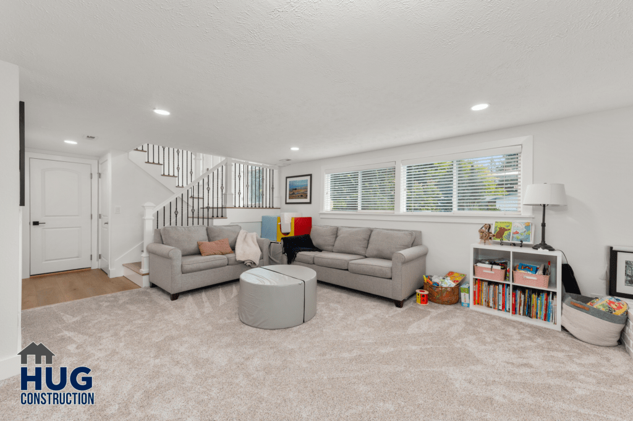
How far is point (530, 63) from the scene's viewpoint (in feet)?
6.16

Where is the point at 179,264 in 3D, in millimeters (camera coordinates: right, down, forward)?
(-1728, 679, 3439)

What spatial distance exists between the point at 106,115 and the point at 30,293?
2697 millimetres

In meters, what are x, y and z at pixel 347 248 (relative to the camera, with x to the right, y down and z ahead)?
(0.49, 0.62, 4.38)

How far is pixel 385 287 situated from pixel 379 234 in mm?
995

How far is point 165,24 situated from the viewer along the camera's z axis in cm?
150

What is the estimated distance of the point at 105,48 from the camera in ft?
5.68

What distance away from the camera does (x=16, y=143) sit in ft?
6.42

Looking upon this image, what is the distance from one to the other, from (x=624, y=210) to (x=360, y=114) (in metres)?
2.78

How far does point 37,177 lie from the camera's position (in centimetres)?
449

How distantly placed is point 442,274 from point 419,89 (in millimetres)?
2592

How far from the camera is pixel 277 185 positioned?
6.23m

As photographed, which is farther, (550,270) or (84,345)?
(550,270)

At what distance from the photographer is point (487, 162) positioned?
3520 millimetres

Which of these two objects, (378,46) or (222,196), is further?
(222,196)

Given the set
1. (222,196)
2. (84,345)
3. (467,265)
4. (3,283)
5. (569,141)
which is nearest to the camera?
(3,283)

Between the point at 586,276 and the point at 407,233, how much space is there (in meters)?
1.89

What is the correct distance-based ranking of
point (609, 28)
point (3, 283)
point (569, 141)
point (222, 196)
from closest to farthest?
point (609, 28) < point (3, 283) < point (569, 141) < point (222, 196)

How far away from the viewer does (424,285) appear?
3.59 meters

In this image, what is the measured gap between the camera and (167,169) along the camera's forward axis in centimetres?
589

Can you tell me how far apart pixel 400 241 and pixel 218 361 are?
9.03 ft

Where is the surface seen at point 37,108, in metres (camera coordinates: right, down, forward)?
(-2.80, -1.02, 2.73)
